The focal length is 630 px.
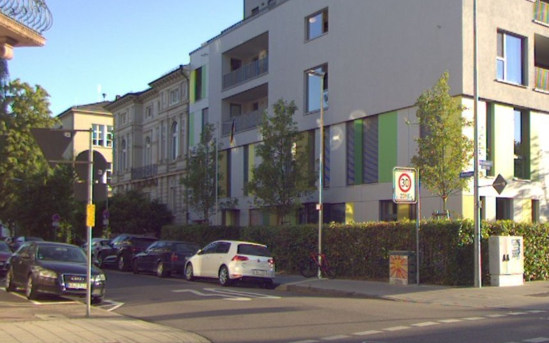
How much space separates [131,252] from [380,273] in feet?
39.2

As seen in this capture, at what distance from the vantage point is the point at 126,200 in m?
44.0

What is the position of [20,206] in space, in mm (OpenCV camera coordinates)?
(-23658, 3212, 60239)

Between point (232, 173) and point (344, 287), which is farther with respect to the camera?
point (232, 173)

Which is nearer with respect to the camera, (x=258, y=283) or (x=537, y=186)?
(x=258, y=283)

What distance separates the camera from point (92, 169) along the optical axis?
1235 centimetres

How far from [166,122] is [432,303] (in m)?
37.8

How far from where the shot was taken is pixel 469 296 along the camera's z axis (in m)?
14.4

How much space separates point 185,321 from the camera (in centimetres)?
1087

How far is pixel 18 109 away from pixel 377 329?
65266mm

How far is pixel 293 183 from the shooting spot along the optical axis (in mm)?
28339

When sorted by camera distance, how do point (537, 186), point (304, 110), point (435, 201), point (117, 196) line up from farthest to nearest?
point (117, 196) > point (304, 110) > point (537, 186) > point (435, 201)

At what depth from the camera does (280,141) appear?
1128 inches

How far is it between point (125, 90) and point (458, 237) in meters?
41.2

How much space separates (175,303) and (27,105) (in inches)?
2346

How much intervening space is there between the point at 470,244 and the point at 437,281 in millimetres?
1444

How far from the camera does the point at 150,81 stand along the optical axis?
50.0 metres

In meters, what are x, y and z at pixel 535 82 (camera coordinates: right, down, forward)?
(11.46, -3.74, 27.16)

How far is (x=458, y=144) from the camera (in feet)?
79.2

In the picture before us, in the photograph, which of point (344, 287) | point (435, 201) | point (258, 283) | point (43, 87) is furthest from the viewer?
point (43, 87)

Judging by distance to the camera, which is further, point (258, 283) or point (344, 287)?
point (258, 283)

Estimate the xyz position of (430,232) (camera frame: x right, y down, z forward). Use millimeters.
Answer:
(4630, 1732, 18245)

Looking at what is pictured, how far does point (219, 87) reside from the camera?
40.8 metres
